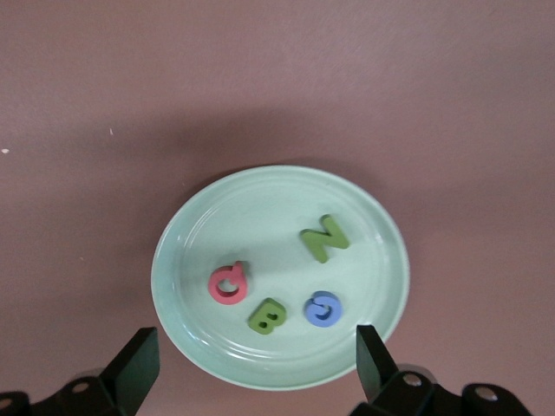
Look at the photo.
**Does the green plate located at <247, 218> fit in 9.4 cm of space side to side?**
No.

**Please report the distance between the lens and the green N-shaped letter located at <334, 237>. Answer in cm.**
Approx. 26.3 cm.

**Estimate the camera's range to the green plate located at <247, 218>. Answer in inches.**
Approx. 10.3 in.

